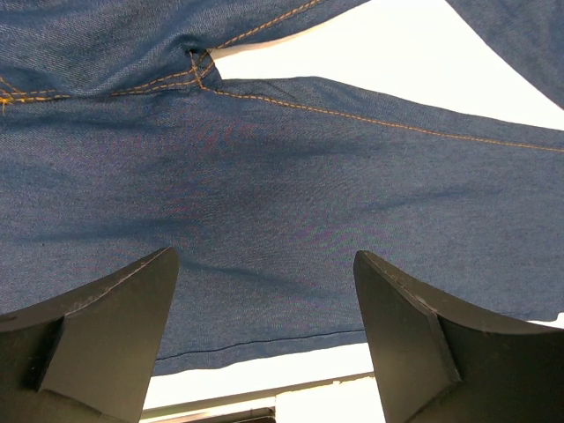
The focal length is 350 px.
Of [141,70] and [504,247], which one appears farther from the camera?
[504,247]

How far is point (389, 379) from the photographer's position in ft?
0.345

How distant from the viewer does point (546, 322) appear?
0.351 metres

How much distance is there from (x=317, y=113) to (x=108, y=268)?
0.179m

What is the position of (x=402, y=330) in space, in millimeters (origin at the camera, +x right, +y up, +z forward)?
(34, -31, 93)

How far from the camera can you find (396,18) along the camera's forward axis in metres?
0.231

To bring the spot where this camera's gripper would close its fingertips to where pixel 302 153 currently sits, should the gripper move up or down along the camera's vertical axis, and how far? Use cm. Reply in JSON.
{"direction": "up", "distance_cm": 6.1}

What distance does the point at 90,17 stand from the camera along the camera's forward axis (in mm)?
189

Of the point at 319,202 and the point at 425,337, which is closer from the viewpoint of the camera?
the point at 425,337

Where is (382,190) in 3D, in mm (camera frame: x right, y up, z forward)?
(79, 20, 264)

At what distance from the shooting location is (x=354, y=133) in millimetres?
246

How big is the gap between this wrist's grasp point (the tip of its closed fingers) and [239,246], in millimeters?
105

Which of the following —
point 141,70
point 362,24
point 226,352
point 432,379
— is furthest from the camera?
point 226,352

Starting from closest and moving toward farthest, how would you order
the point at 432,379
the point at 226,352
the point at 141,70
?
1. the point at 432,379
2. the point at 141,70
3. the point at 226,352

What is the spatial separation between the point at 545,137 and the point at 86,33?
34.8cm

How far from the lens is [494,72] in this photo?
0.849 ft

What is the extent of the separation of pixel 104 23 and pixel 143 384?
7.51 inches

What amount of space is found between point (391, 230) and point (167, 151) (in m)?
0.180

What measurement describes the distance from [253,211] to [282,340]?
115 mm

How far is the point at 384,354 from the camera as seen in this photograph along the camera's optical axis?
109mm

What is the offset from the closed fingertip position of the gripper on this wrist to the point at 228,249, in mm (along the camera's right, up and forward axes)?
(-31, -7, 101)

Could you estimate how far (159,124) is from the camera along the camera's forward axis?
216 millimetres

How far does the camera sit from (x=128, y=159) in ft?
0.716

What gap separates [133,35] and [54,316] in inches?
7.03

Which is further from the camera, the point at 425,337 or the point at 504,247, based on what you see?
the point at 504,247

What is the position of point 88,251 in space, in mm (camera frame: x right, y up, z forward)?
(-127, -23, 229)

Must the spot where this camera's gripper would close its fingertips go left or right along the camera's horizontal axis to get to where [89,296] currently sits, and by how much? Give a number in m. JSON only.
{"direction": "left", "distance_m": 0.045}
